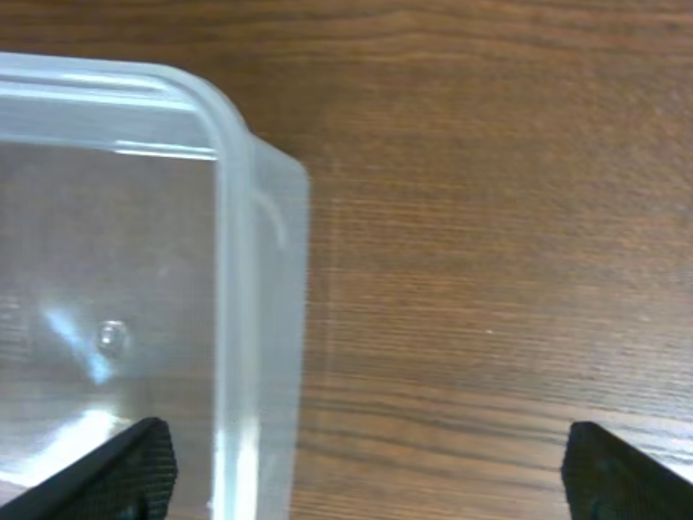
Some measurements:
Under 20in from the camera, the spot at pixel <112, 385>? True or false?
True

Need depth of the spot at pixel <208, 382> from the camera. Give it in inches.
8.6

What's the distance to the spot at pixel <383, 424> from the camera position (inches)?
8.2

